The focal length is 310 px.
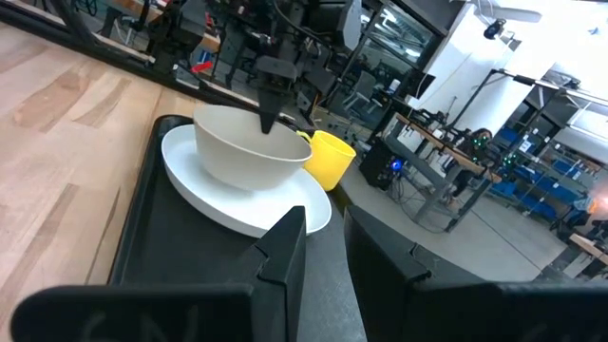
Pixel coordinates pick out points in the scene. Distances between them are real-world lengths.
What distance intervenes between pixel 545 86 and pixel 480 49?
107.2 cm

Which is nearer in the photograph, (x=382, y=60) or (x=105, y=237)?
(x=105, y=237)

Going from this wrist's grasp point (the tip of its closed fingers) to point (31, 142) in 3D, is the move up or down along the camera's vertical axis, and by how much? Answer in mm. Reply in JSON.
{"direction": "up", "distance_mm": 46}

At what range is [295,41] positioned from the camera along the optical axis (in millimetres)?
464

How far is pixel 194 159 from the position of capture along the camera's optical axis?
0.439 m

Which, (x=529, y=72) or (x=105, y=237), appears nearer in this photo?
(x=105, y=237)

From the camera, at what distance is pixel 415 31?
15.194 ft

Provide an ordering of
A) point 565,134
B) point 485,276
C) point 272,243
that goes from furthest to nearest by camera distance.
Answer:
point 565,134, point 485,276, point 272,243

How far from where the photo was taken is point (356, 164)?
12.567 ft

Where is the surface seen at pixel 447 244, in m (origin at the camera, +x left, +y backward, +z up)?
(-1.417, -2.984, -0.728)

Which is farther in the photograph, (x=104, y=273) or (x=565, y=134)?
(x=565, y=134)

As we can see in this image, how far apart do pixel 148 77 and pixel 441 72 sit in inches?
188.74

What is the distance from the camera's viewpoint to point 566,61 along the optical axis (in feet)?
12.194

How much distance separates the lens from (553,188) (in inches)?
182.49

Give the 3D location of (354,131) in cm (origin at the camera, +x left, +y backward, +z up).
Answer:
(-78.7, -458.4, 55.6)

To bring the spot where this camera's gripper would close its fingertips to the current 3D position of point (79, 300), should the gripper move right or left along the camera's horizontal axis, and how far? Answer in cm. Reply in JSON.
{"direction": "left", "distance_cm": 3.5}

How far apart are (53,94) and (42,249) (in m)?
0.291

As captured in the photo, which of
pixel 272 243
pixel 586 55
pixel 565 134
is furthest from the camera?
pixel 565 134

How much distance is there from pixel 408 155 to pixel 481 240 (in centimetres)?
135.6

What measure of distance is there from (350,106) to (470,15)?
84.10 inches

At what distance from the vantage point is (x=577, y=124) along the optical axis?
433.7 cm

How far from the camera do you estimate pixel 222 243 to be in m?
0.333

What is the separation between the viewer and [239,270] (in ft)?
0.208

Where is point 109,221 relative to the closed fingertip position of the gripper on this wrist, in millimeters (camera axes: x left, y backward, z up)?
(191, -181, -31)

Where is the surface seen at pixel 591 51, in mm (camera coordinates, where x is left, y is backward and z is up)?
(-3357, -3557, 1358)

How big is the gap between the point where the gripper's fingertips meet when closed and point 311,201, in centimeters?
37.9

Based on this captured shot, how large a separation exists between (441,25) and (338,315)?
5.139 meters
